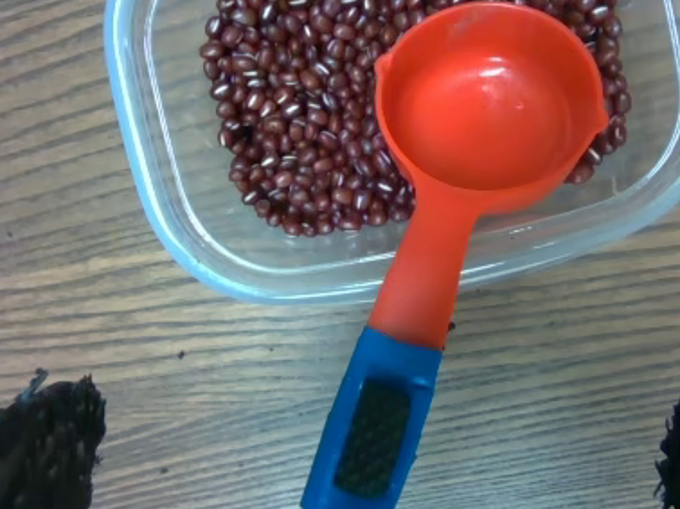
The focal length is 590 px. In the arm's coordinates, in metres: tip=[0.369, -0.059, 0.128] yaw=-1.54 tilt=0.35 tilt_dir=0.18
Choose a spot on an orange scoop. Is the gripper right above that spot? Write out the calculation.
Orange scoop: pixel (490, 92)
Where the gripper would land: (403, 322)
Error right in the picture ≈ 0.025 m
Error up in the picture ≈ 0.062 m
Picture right, in the arm's axes = (cos(yaw), sin(yaw)) = (cos(-1.54), sin(-1.54)) = (0.031, -1.000)
Picture up, in the arm's axes = (-sin(yaw), cos(yaw)) = (1.000, 0.031)
Move = error right × picture right + error up × picture up = 0.025 × (0.031, -1.000) + 0.062 × (1.000, 0.031) = (0.063, -0.023) m
Goal = tip + move = (0.369, -0.059) + (0.063, -0.023) = (0.432, -0.082) m
Distance to move = √(0.063² + (-0.023)²) = 0.067 m
Lined up (within 0.02 m)? 0.067 ≥ 0.02, so no
